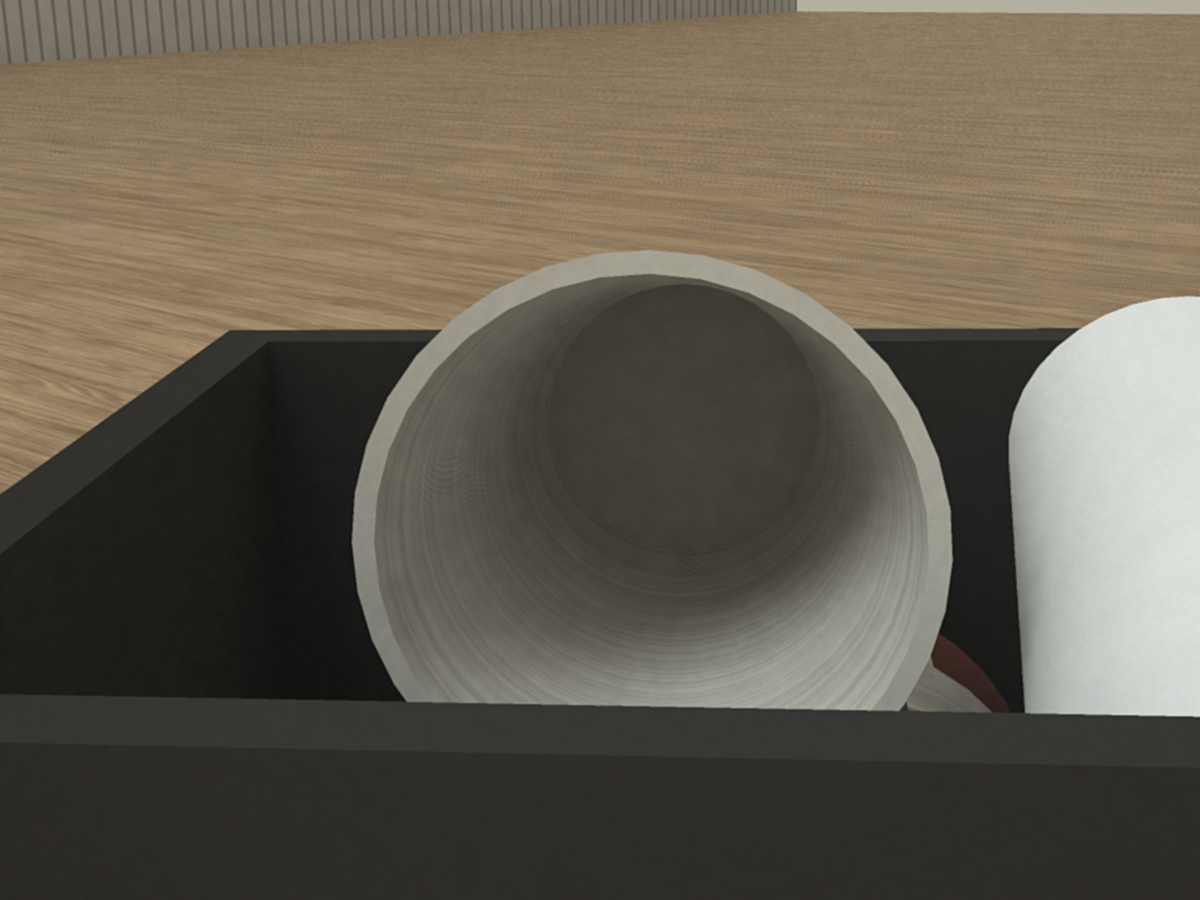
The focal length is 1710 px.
Query: What distance separates the cup at (x=652, y=500) from point (x=340, y=533)? Answer in cm.
Result: 8.4cm.
Query: Farther one, the cup at (x=652, y=500) or point (x=524, y=738)?
Result: The cup at (x=652, y=500).
Query: Going by depth from the camera, is point (x=247, y=662) the nearer one relative to point (x=1159, y=44)? Write 1 for yes and 0 for no.
Result: 1
Query: What distance separates point (x=821, y=887) from the camera? Answer in cm.
Result: 17.2cm.
Query: Which is nearer in depth, point (x=1055, y=700) or point (x=340, y=533)?
Result: Point (x=1055, y=700).
Query: How far off is point (x=524, y=738) from point (x=690, y=428)? Answer in cm.
Result: 14.6cm.
Query: How far does point (x=690, y=428) lie from the point of view of this shot? Answer in cm.
Result: 31.4cm.
